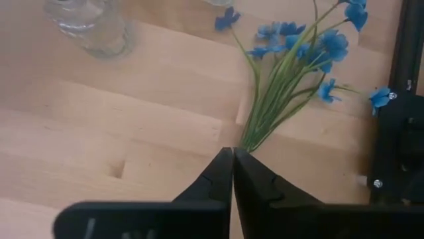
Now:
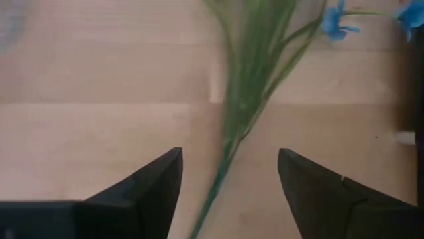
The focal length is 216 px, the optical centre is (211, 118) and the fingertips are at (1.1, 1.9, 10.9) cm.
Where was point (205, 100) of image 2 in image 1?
[233, 120]
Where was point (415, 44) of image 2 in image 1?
[377, 118]
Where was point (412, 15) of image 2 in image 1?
[377, 99]
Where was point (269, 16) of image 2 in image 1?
[286, 77]
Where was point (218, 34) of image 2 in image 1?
[251, 81]
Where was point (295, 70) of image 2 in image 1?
[297, 114]
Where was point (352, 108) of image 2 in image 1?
[330, 151]
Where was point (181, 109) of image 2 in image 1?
[216, 122]
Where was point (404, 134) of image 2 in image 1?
[361, 177]
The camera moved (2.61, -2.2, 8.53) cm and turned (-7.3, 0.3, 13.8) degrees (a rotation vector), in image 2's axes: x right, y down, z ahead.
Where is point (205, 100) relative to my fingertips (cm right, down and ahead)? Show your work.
In image 1: (233, 120)
Lens distortion: small
Without the rotation = (233, 120) rotated by (7.3, -0.3, -13.8) degrees = (229, 87)
Parallax in x = 229 - 205 = 24 px
Pixels from centre = 229 - 211 = 18 px
Depth = (focal length * move right - pixels from centre * move ahead) / parallax = (216 * 2.61 - 18 * 8.53) / 24 = (563.76 - 153.54) / 24 = 410.22 / 24 = 17.1 cm
Right of the camera = (x - centre x) * depth / focal length = (205 - 211) * 17.1 / 216 = -0.5 cm
Down from the camera = (y - centre y) * depth / focal length = (100 - 118) * 17.1 / 216 = -1.4 cm
Offset = (right, down, depth) - fingertips = (-0.5, -1.4, 17.1) - (1.1, 1.9, 10.9) = (-1.6, -3.3, 6.2) cm
Is that point where the fingertips would close? no
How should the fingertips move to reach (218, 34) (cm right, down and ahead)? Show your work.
In image 1: (251, 81)
Lens distortion: small
Without the rotation = (251, 81) rotated by (7.3, -0.3, -13.8) degrees = (237, 43)
Parallax in x = 237 - 218 = 19 px
Pixels from centre = 237 - 211 = 26 px
Depth = (focal length * move right - pixels from centre * move ahead) / parallax = (216 * 2.61 - 26 * 8.53) / 19 = (563.76 - 221.78) / 19 = 341.98 / 19 = 18.0 cm
Right of the camera = (x - centre x) * depth / focal length = (218 - 211) * 18.0 / 216 = 0.6 cm
Down from the camera = (y - centre y) * depth / focal length = (34 - 118) * 18.0 / 216 = -7.0 cm
Offset = (right, down, depth) - fingertips = (0.6, -7.0, 18.0) - (1.1, 1.9, 10.9) = (-0.5, -8.9, 7.1) cm
Is that point where the fingertips would close? no
